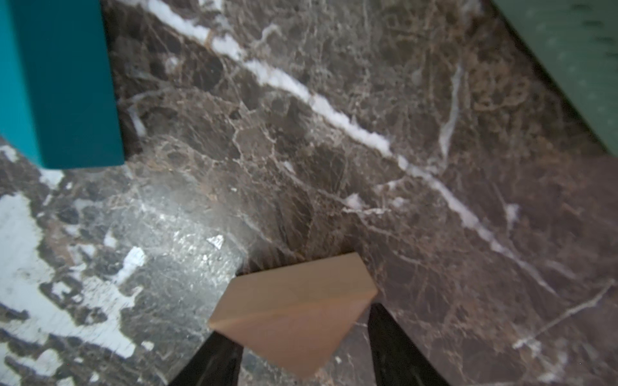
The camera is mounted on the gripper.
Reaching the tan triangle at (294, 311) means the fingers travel 5 mm to the left, 21 mm up and 13 mm back.
